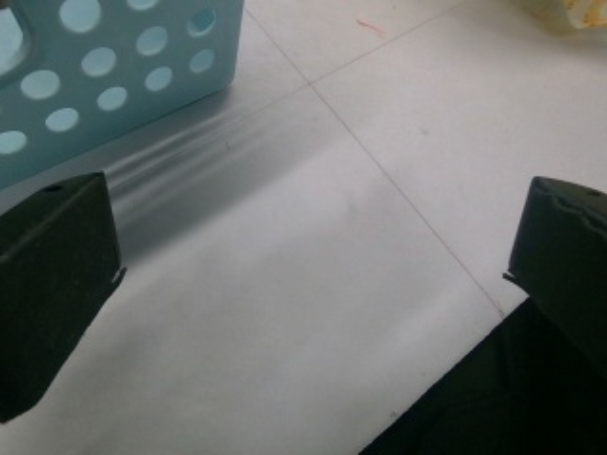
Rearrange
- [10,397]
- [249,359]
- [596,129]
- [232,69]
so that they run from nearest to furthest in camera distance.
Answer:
[10,397], [249,359], [232,69], [596,129]

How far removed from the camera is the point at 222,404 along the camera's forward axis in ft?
0.37

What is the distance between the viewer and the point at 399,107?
0.534 feet

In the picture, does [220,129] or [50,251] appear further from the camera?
[220,129]

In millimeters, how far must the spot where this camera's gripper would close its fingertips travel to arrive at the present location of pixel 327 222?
33

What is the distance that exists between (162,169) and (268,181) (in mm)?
36

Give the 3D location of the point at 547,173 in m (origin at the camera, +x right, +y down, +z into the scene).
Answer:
(0.095, -0.021, 0.164)

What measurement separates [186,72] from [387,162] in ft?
0.25

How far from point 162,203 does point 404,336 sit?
0.09 metres

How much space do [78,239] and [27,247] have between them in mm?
12

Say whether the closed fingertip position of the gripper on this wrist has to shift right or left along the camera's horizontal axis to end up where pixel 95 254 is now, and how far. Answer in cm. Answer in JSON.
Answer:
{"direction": "left", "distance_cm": 4.1}

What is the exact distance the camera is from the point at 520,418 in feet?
0.42

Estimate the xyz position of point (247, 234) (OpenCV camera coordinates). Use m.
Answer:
(-0.018, 0.002, 0.133)

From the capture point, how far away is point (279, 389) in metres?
0.12

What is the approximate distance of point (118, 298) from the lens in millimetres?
119

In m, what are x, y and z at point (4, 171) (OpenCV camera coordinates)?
(-0.087, -0.016, 0.116)

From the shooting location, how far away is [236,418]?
0.11 meters

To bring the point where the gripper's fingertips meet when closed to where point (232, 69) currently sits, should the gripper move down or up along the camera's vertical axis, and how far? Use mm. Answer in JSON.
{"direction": "up", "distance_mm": 50}

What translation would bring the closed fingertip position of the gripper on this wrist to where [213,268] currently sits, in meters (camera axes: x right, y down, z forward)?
(-0.028, 0.017, 0.020)

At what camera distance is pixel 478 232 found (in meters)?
0.15

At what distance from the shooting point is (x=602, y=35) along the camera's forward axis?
0.653 ft

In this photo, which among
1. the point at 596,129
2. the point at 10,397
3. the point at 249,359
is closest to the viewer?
the point at 10,397

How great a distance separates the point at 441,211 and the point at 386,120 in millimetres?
41

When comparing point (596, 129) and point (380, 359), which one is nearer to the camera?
point (380, 359)

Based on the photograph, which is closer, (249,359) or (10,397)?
(10,397)

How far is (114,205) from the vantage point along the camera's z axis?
0.13m
